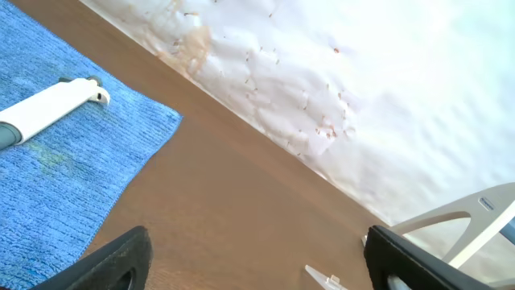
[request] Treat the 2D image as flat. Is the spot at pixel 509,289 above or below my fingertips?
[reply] The spot at pixel 509,289 appears below the fingertips in the 2D image.
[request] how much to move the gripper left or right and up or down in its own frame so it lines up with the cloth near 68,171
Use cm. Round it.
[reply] Go 19 centimetres to the left and 6 centimetres down.
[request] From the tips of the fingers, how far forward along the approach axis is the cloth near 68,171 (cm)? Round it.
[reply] Around 13 centimetres forward.
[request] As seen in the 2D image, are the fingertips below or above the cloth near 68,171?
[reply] The fingertips appear below the cloth near 68,171 in the 2D image.
